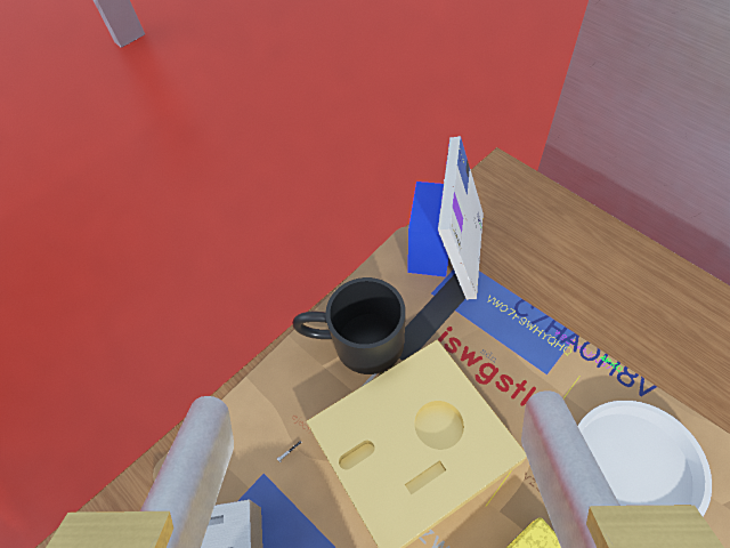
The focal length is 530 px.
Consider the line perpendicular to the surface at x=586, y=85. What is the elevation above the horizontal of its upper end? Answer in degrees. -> 0°
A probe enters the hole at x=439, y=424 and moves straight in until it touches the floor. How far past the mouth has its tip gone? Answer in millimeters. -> 13 mm
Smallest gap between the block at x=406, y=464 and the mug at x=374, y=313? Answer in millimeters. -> 10 mm
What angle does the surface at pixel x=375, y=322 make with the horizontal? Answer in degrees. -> 0°
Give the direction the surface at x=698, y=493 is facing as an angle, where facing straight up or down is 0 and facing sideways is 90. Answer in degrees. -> 85°
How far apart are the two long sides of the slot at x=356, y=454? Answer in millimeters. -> 13 mm
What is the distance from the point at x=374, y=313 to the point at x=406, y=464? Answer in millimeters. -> 160 mm
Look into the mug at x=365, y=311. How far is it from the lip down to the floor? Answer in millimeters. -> 63 mm
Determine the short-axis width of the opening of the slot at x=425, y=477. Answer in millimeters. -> 10 mm
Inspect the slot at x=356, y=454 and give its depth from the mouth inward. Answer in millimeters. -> 12 mm
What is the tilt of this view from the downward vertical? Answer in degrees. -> 32°
